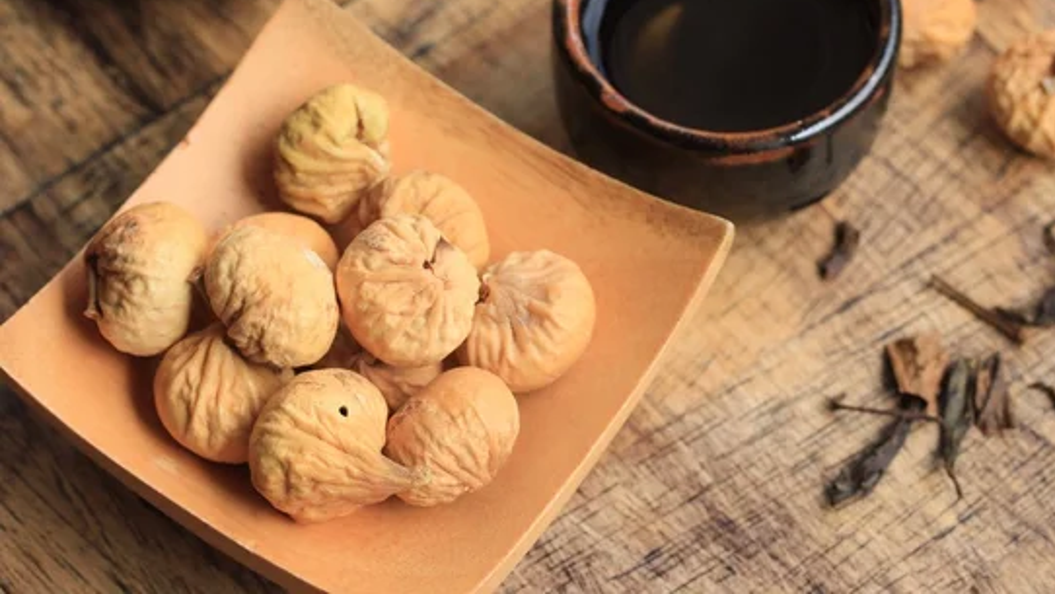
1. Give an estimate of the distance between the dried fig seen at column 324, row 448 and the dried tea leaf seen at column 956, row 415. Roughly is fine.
Around 13 cm, point to point.
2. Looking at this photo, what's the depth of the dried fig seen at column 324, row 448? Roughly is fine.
I'd say 42 cm.
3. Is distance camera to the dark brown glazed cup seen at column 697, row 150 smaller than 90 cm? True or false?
True
